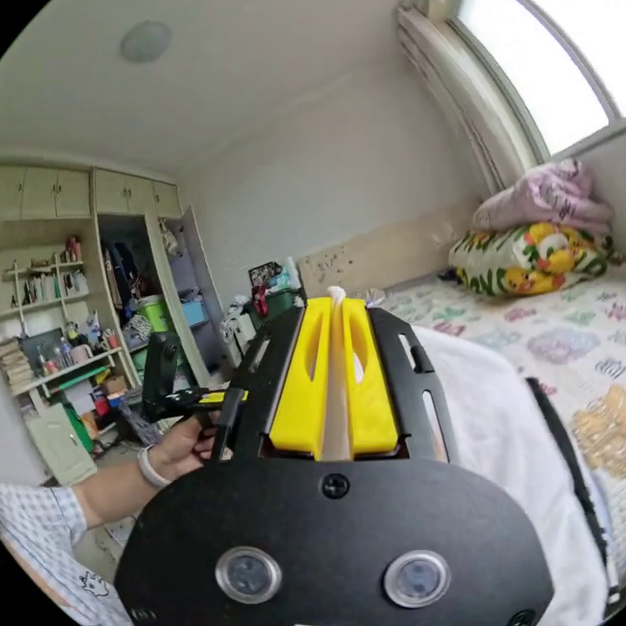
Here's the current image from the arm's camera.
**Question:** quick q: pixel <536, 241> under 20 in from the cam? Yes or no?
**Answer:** no

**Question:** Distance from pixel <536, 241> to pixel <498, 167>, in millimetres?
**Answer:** Around 1197 mm.

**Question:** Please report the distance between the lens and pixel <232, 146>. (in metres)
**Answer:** I'd estimate 2.849 m.

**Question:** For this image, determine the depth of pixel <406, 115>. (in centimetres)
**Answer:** 204.8 cm or so.

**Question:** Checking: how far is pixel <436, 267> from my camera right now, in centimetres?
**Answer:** Depth: 227.7 cm.

